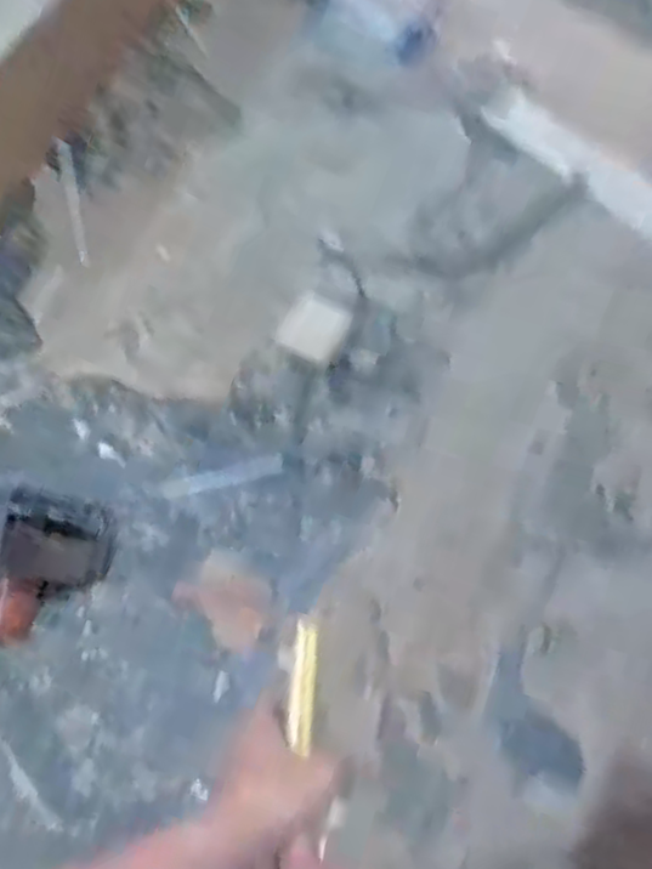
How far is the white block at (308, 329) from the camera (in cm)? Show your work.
Opposite edges: (329, 298), (299, 359)
Physical size ≈ 13.3 cm
Size in pixels = √((329 - 299)² + (359 - 298)²) = 68 px
Focal length ≈ 890 px
Depth = focal length · physical size / size in pixels = 890 · 13.3 / 68 = 174.1 cm
